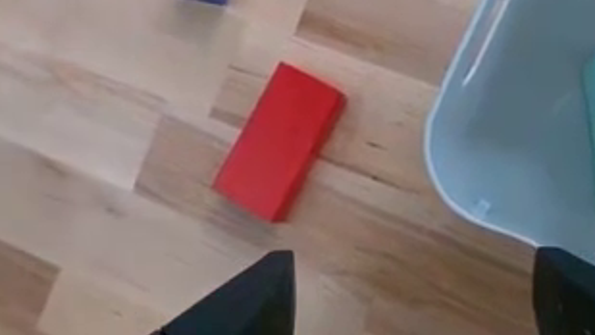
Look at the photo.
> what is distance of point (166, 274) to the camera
28.2 cm
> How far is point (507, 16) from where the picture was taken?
24.8 cm
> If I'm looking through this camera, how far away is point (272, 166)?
25.8 cm
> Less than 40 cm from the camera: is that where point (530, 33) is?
yes
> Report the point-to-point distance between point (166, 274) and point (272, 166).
7.1 cm
